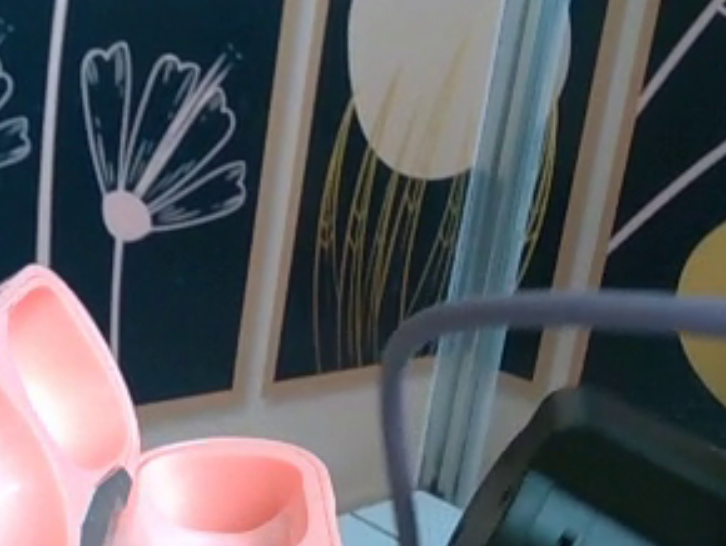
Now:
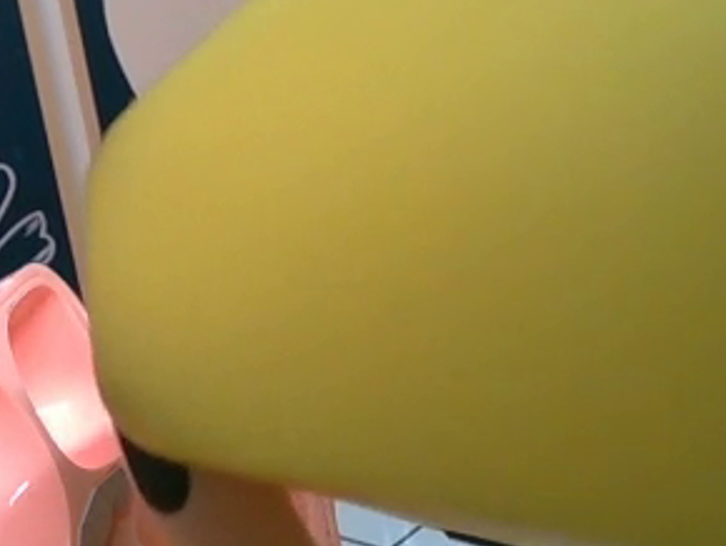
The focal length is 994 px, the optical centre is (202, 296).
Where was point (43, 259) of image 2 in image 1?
[233, 205]
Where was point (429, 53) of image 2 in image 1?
out of view
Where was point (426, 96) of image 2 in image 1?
out of view
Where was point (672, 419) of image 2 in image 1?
out of view
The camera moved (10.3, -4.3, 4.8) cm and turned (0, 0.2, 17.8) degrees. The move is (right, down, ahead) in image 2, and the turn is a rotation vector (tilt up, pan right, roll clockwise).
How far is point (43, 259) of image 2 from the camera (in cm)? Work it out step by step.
Match in image 1: (233, 205)
Lens distortion: small
Corrected for the turn = (233, 205) rotated by (0, -0.2, -17.8) degrees = (200, 200)
Parallax in x = 200 - 43 = 157 px
Pixels from centre = 200 - 202 = -2 px
Depth = (focal length · move right - pixels from centre · move ahead) / parallax = (994 · 10.3 - (-2) · 4.8) / 157 = (10238.2 - (-9.6)) / 157 = 10247.8 / 157 = 65.3 cm
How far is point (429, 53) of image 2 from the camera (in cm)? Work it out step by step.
Match in image 1: out of view, so can't triangulate
Depth ≈ 3.5 cm
